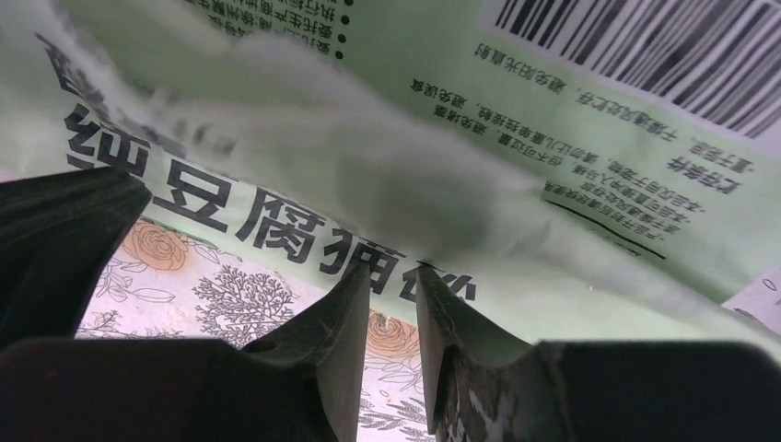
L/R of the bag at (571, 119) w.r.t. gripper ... right
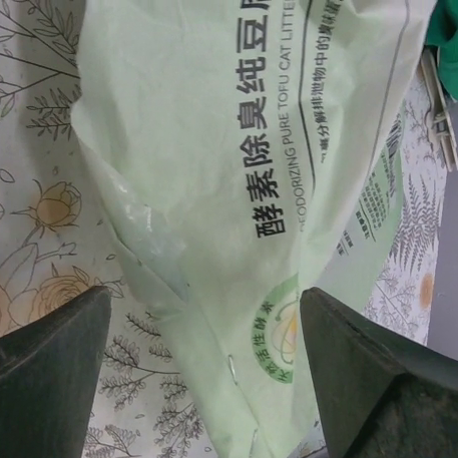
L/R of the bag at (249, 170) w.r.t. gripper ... right
